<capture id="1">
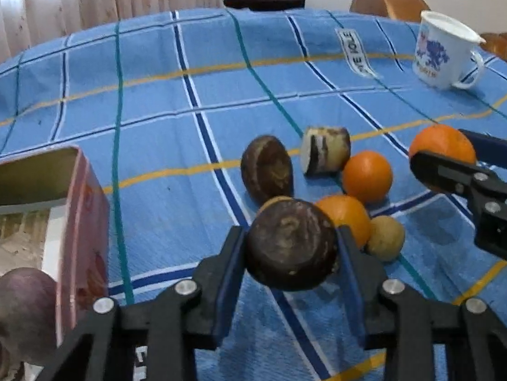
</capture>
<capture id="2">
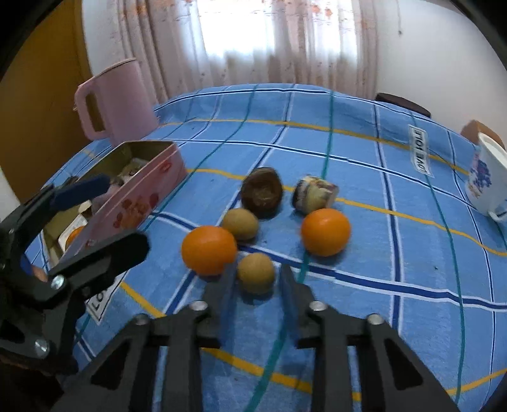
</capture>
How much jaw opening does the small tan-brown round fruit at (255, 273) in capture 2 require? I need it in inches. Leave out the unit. 0.9
